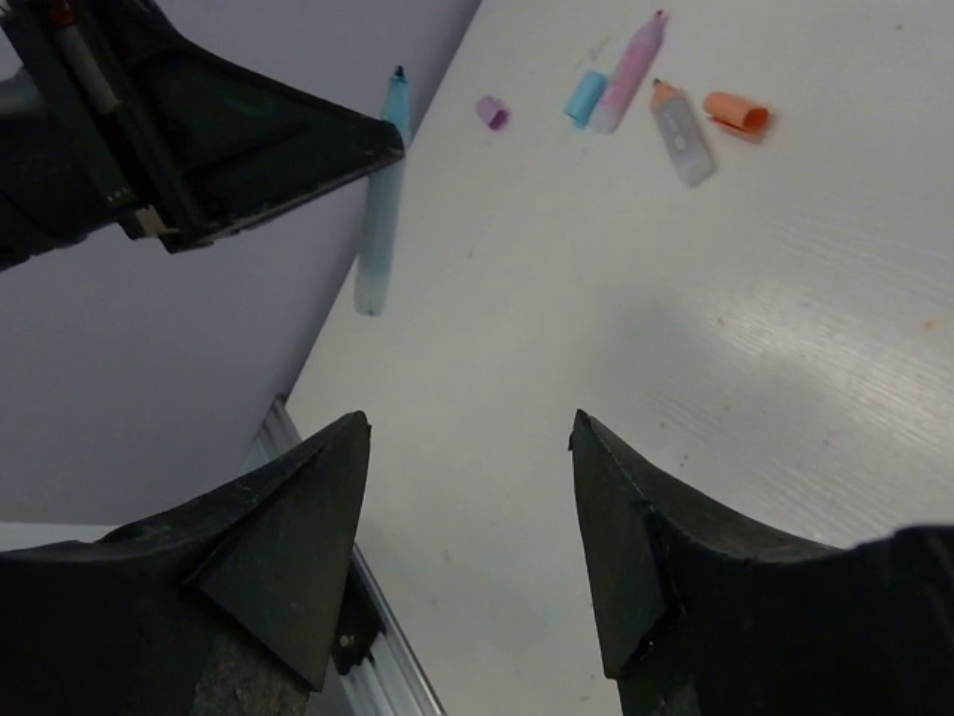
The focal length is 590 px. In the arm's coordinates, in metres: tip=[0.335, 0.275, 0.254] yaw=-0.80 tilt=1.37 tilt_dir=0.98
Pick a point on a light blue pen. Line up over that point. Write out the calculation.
Light blue pen: at (382, 209)
Spot straight below the gripper: (813, 519)
Gap right in the picture ~ -0.067 m
Gap up in the picture ~ 0.109 m
Picture right, in the arm's axes = (cos(yaw), sin(yaw)) = (cos(-0.80), sin(-0.80)) = (0.697, -0.717)
Picture up, in the arm's axes = (-sin(yaw), cos(yaw)) = (0.717, 0.697)
Move = gap right * picture right + gap up * picture up = -0.067 * (0.697, -0.717) + 0.109 * (0.717, 0.697) = (0.031, 0.124) m
Goal = tip + move = (0.335, 0.275) + (0.031, 0.124) = (0.366, 0.399) m
Length of the move = sqrt(0.031**2 + 0.124**2) = 0.128 m
Lined up before moving (within 0.02 m)? 0.128 >= 0.02, so no
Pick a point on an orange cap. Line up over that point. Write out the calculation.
Orange cap: at (734, 112)
Spot straight below the gripper: (813, 519)
Gap right in the picture ~ 0.012 m (measured in the arm's xy plane; from this camera angle, the point appears left of the landing spot)
Gap up in the picture ~ 0.253 m
Picture right, in the arm's axes = (cos(yaw), sin(yaw)) = (cos(-0.80), sin(-0.80)) = (0.697, -0.717)
Picture up, in the arm's axes = (-sin(yaw), cos(yaw)) = (0.717, 0.697)
Move = gap right * picture right + gap up * picture up = 0.012 * (0.697, -0.717) + 0.253 * (0.717, 0.697) = (0.190, 0.168) m
Goal = tip + move = (0.335, 0.275) + (0.190, 0.168) = (0.525, 0.443) m
Length of the move = sqrt(0.190**2 + 0.168**2) = 0.254 m
Lined up before moving (within 0.02 m)? 0.254 >= 0.02, so no
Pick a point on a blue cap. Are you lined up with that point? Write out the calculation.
Blue cap: at (591, 88)
Spot straight below the gripper: (813, 519)
Gap right in the picture ~ -0.097 m
Gap up in the picture ~ 0.361 m
Picture right, in the arm's axes = (cos(yaw), sin(yaw)) = (cos(-0.80), sin(-0.80)) = (0.697, -0.717)
Picture up, in the arm's axes = (-sin(yaw), cos(yaw)) = (0.717, 0.697)
Move = gap right * picture right + gap up * picture up = -0.097 * (0.697, -0.717) + 0.361 * (0.717, 0.697) = (0.191, 0.321) m
Goal = tip + move = (0.335, 0.275) + (0.191, 0.321) = (0.526, 0.596) m
Length of the move = sqrt(0.191**2 + 0.321**2) = 0.374 m
Lined up (within 0.02 m)? 0.374 >= 0.02, so no
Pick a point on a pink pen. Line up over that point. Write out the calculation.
Pink pen: at (644, 45)
Spot straight below the gripper: (813, 519)
Gap right in the picture ~ -0.044 m
Gap up in the picture ~ 0.371 m
Picture right, in the arm's axes = (cos(yaw), sin(yaw)) = (cos(-0.80), sin(-0.80)) = (0.697, -0.717)
Picture up, in the arm's axes = (-sin(yaw), cos(yaw)) = (0.717, 0.697)
Move = gap right * picture right + gap up * picture up = -0.044 * (0.697, -0.717) + 0.371 * (0.717, 0.697) = (0.235, 0.290) m
Goal = tip + move = (0.335, 0.275) + (0.235, 0.290) = (0.570, 0.565) m
Length of the move = sqrt(0.235**2 + 0.290**2) = 0.373 m
Lined up before moving (within 0.02 m)? 0.373 >= 0.02, so no
